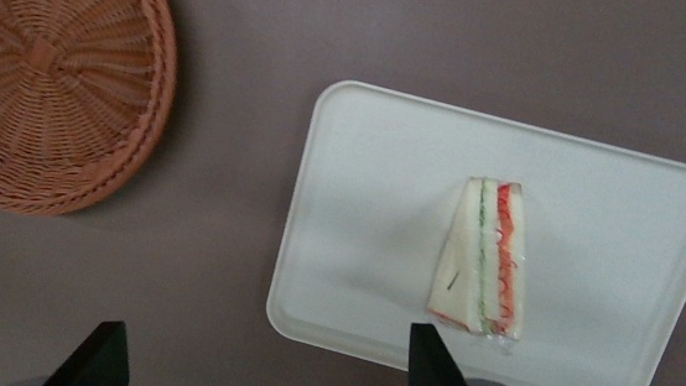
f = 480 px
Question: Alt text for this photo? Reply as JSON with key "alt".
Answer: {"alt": "A wrapped sandwich on a pale tray, with a round woven basket nearby and dark gripper fingers at the bottom edge."}

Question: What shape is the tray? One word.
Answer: Rectangular

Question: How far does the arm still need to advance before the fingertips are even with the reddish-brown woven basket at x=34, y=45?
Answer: around 32.3 centimeters

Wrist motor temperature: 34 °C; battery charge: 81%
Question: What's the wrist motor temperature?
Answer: The wrist motor temperature is 34 °C.

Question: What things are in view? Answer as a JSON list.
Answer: ["woven basket", "tray", "sandwich", "gripper fingers"]

